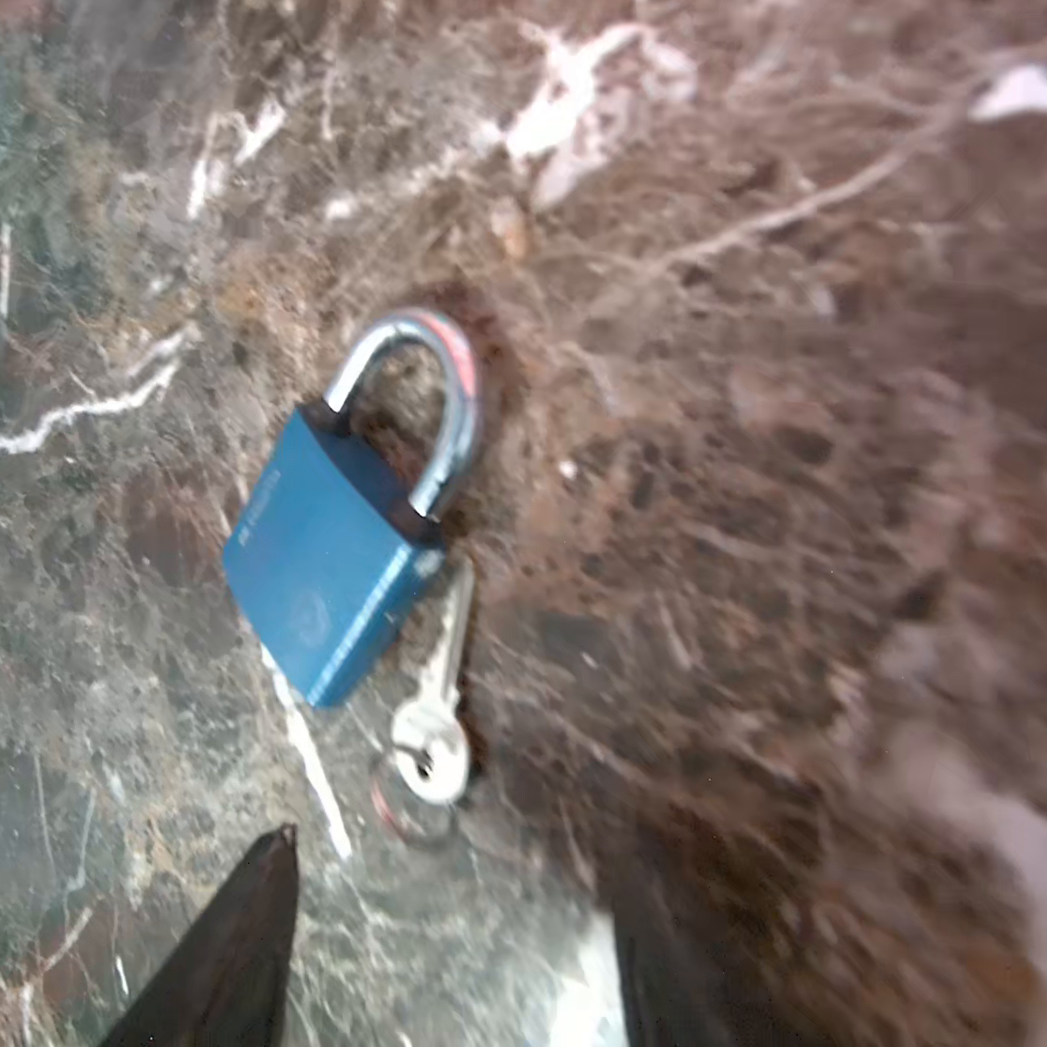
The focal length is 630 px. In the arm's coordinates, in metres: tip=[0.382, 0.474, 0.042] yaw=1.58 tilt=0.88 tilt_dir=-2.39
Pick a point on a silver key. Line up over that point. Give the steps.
Silver key: at (434, 700)
Where the gripper would land: (516, 827)
Error right in the image ≈ -0.016 m
Error up in the image ≈ 0.019 m
Image right, in the arm's axes = (cos(yaw), sin(yaw)) = (cos(1.58), sin(1.58)) = (-0.009, 1.000)
Image up, in the arm's axes = (-sin(yaw), cos(yaw)) = (-1.000, -0.009)
Move = error right × image right + error up × image up = -0.016 × (-0.009, 1.000) + 0.019 × (-1.000, -0.009) = (-0.019, -0.016) m
New position = tip + move = (0.382, 0.474) + (-0.019, -0.016) = (0.363, 0.458) m
Length of the move = √((-0.019)² + (-0.016)²) = 0.025 m
Lined up already (within 0.02 m)? 0.025 ≥ 0.02, so no
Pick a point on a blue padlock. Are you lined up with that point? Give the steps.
Blue padlock: at (334, 553)
Where the gripper would land: (516, 827)
Error right in the image ≈ -0.027 m
Error up in the image ≈ 0.044 m
Image right, in the arm's axes = (cos(yaw), sin(yaw)) = (cos(1.58), sin(1.58)) = (-0.009, 1.000)
Image up, in the arm's axes = (-sin(yaw), cos(yaw)) = (-1.000, -0.009)
Move = error right × image right + error up × image up = -0.027 × (-0.009, 1.000) + 0.044 × (-1.000, -0.009) = (-0.044, -0.027) m
New position = tip + move = (0.382, 0.474) + (-0.044, -0.027) = (0.338, 0.447) m
Length of the move = √((-0.044)² + (-0.027)²) = 0.052 m
Lined up (within 0.02 m)? 0.052 ≥ 0.02, so no
